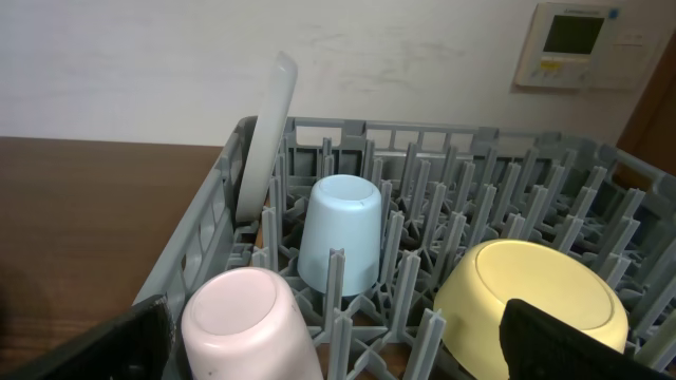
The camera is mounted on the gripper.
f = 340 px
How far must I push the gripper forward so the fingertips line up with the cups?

5.3 cm

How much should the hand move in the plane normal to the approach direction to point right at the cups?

4.3 cm to the left / 6.0 cm down

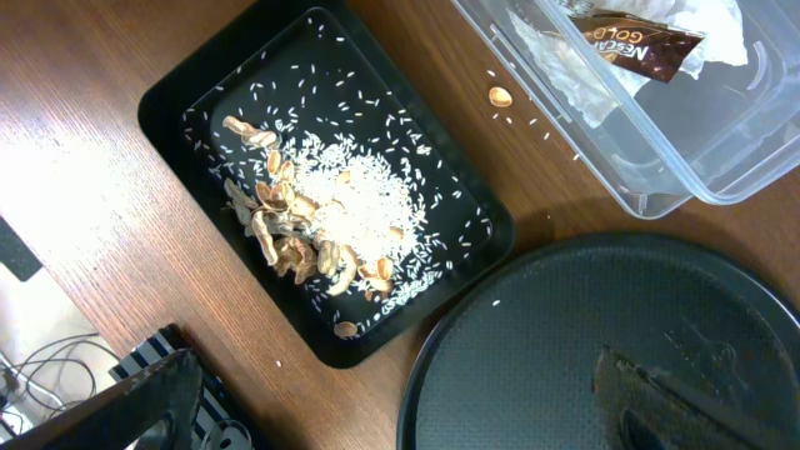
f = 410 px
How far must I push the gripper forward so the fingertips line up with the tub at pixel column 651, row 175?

25.2 cm

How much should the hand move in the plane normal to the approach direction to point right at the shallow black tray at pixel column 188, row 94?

18.0 cm to the left / 2.2 cm up

